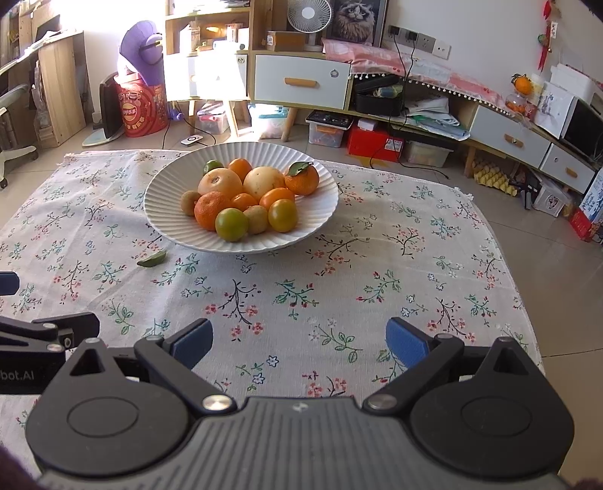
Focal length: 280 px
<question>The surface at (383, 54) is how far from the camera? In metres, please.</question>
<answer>0.84</answer>
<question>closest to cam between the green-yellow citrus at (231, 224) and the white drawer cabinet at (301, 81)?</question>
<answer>green-yellow citrus</answer>
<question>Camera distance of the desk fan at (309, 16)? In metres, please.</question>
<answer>0.80</answer>
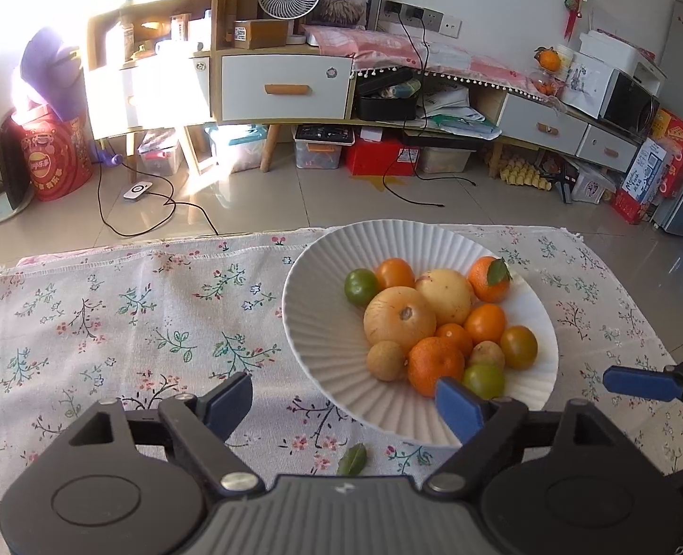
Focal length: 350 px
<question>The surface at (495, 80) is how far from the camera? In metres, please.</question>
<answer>0.96</answer>
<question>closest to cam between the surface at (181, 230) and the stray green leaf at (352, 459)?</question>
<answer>stray green leaf at (352, 459)</answer>
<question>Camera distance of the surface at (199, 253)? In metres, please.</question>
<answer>0.32</answer>
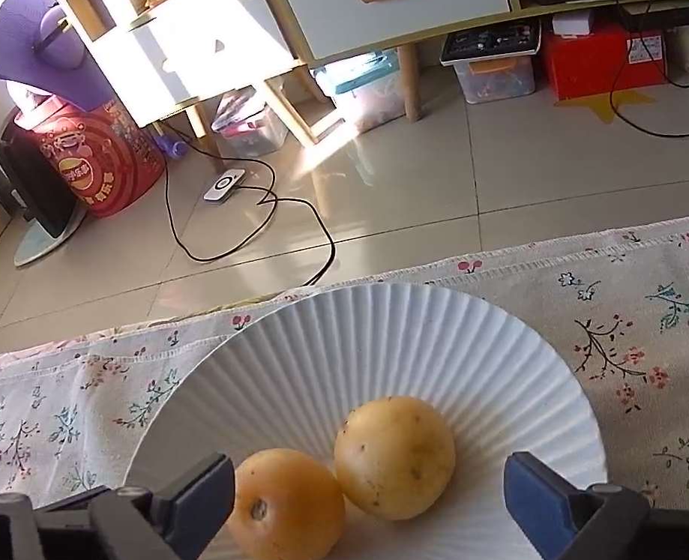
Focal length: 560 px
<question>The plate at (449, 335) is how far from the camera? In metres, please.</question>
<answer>0.24</answer>
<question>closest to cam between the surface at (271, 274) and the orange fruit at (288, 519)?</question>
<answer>orange fruit at (288, 519)</answer>
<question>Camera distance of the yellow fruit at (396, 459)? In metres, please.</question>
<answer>0.20</answer>
